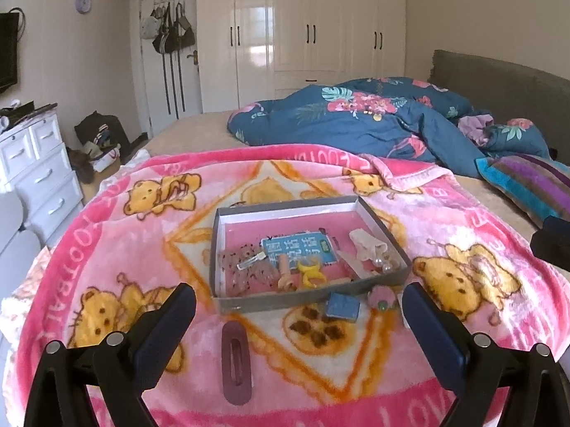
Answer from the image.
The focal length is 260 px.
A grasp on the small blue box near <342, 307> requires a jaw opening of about 5 centimeters.
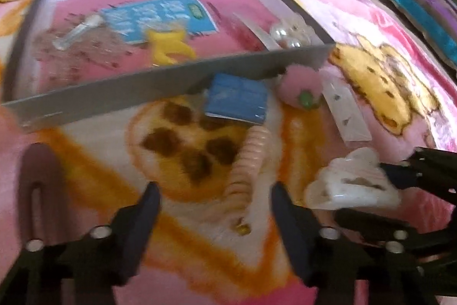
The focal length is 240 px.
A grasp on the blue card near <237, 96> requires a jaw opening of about 4 centimeters.
